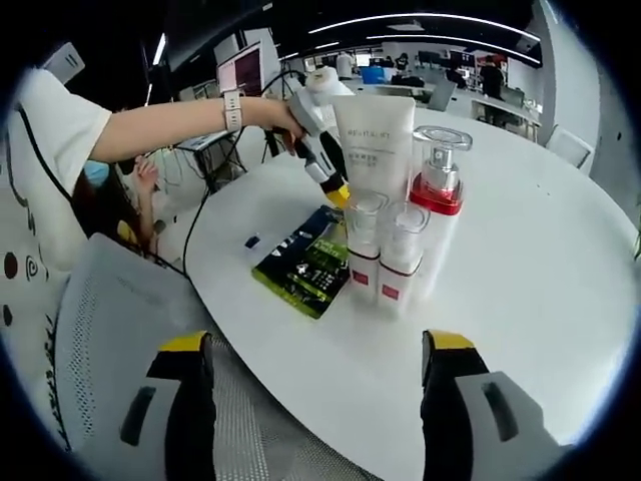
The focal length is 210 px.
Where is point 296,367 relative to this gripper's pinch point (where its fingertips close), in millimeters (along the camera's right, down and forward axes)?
(-31, 65, 49)

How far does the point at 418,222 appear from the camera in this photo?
11.5cm

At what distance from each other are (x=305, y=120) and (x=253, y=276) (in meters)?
0.208

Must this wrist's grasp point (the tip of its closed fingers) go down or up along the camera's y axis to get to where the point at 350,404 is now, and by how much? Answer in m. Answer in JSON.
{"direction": "down", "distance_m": 0.086}

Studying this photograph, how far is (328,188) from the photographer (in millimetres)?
282

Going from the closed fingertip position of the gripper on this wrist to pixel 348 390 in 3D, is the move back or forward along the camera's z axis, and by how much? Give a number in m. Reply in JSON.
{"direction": "forward", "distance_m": 0.024}

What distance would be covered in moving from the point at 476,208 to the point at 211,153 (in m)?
2.318

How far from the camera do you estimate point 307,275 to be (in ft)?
0.824

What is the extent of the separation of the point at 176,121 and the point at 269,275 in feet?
0.793

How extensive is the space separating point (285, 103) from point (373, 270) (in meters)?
0.229

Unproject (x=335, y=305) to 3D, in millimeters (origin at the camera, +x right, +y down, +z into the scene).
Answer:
(18, 68, 218)

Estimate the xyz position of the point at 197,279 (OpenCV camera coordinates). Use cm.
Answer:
(-18.3, 5.8, 28.4)

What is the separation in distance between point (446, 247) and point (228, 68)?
0.854 meters

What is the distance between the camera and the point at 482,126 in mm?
598

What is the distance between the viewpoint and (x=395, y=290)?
0.154m

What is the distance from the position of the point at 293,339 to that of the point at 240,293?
0.097 meters

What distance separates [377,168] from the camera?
0.137m

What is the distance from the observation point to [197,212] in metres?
0.425

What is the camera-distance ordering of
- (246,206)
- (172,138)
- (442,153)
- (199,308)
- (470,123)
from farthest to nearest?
1. (470,123)
2. (246,206)
3. (199,308)
4. (172,138)
5. (442,153)

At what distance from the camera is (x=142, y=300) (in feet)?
0.614

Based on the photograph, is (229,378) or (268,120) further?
(268,120)

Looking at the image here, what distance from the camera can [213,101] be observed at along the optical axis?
0.214m

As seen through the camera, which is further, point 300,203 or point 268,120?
point 300,203

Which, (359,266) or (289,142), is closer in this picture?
(359,266)

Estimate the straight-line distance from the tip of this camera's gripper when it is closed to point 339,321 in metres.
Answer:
0.081

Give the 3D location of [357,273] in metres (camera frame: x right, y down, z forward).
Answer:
(0.033, 0.027, 0.176)

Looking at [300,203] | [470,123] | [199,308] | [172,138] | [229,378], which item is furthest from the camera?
[470,123]
